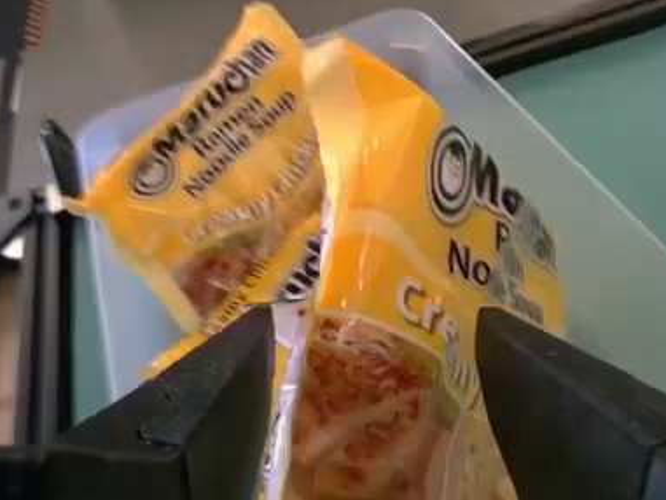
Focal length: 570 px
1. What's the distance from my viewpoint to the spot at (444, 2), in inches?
Approx. 78.7 inches.
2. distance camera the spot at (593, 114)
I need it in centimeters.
Approx. 31.5 centimeters.
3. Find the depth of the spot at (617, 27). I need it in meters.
Approx. 0.344 meters.
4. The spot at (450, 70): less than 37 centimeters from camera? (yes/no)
Yes.
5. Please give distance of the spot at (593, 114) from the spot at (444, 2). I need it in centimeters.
Approx. 188.4 centimeters.
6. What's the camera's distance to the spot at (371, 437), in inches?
Approx. 3.7 inches.
